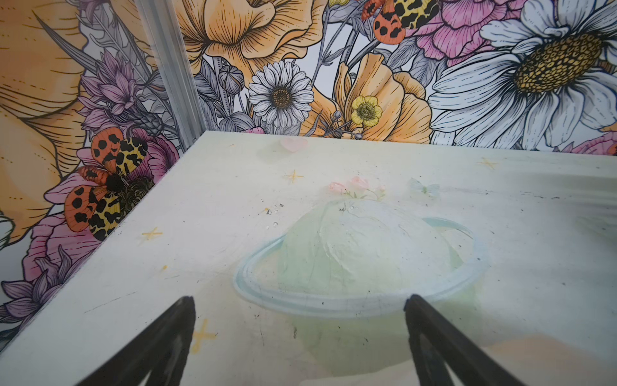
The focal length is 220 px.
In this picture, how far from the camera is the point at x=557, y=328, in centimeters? Around 18.6 cm.
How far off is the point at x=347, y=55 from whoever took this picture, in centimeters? 37.3 cm or so.
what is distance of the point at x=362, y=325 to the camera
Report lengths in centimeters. The depth is 18.8 cm.
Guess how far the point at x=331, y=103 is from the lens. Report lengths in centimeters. Estimated at 42.4 cm.
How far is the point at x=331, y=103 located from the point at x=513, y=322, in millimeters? Around 374 mm.
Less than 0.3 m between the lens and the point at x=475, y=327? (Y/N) Y
